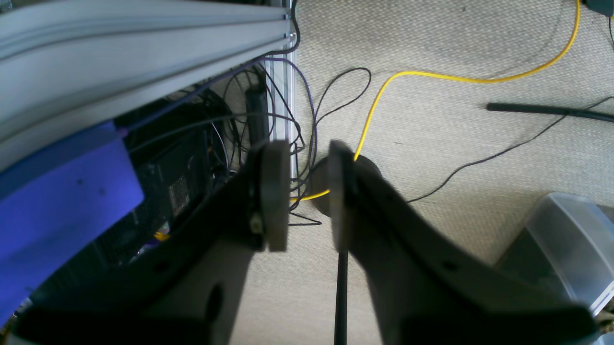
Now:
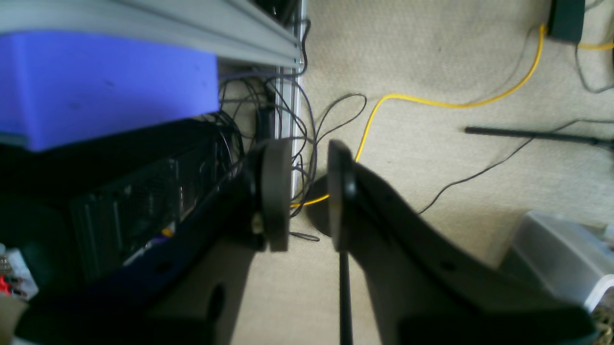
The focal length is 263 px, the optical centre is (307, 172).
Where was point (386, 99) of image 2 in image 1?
[395, 74]
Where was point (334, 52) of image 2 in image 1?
[333, 17]
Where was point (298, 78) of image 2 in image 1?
[291, 54]
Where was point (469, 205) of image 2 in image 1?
[483, 186]
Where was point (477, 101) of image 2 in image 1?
[504, 72]
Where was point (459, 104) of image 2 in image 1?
[482, 76]
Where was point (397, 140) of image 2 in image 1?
[407, 119]
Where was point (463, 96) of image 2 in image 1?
[488, 66]
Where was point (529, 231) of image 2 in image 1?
[547, 213]
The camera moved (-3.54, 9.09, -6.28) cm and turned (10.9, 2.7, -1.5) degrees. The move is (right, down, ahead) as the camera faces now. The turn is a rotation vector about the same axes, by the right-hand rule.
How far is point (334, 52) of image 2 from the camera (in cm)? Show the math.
Same point in image 1: (333, 17)
Lens distortion: small
Corrected for the turn = (333, 17) rotated by (-10.9, -2.7, 1.5) degrees = (322, 79)
Parallax in y = 79 − 52 = 27 px
Pixels from centre = 79 − 172 = -93 px
Depth = (focal length × move down − pixels from centre × move ahead) / parallax = (263 × 9.09 − (-93) × (-6.28)) / 27 = (2390.67 − 584.04) / 27 = 1806.63 / 27 = 66.9 cm
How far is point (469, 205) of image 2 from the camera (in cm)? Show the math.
Same point in image 1: (483, 186)
Lens distortion: small
Corrected for the turn = (483, 186) rotated by (-10.9, -2.7, 1.5) degrees = (469, 241)
Parallax in y = 241 − 205 = 36 px
Pixels from centre = 241 − 172 = 69 px
Depth = (focal length × move down − pixels from centre × move ahead) / parallax = (263 × 9.09 − 69 × (-6.28)) / 36 = (2390.67 − (-433.32)) / 36 = 2823.99 / 36 = 78.4 cm
